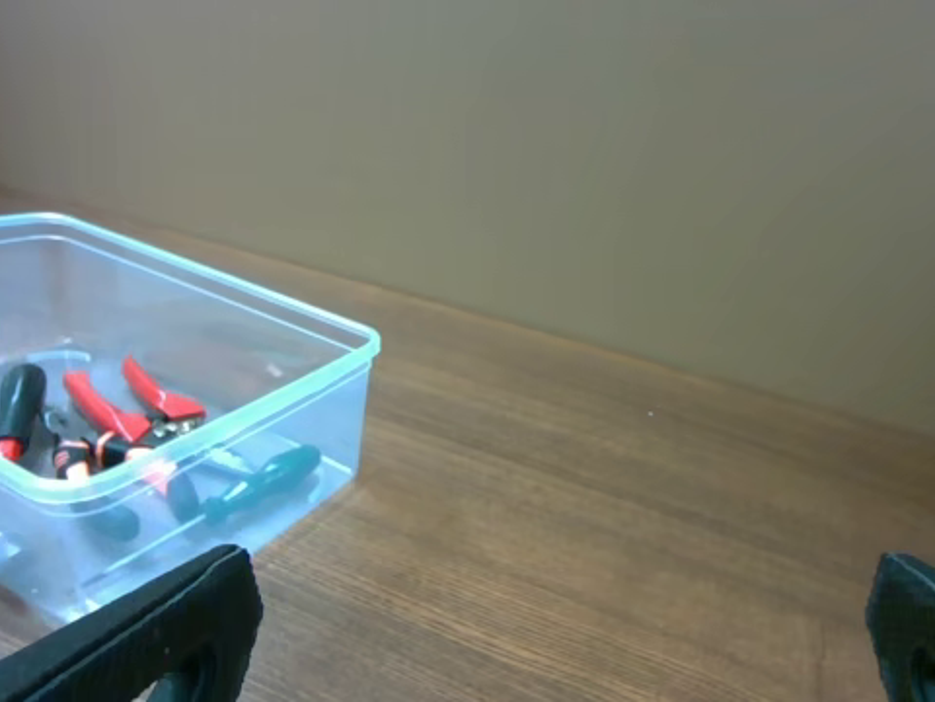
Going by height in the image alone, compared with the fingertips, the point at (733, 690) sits lower.
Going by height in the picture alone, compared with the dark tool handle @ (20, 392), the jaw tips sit lower.
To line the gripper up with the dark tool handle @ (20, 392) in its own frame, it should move 0.326 metres to the left and 0.108 metres down.
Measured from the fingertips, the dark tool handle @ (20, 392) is 0.427 metres away.
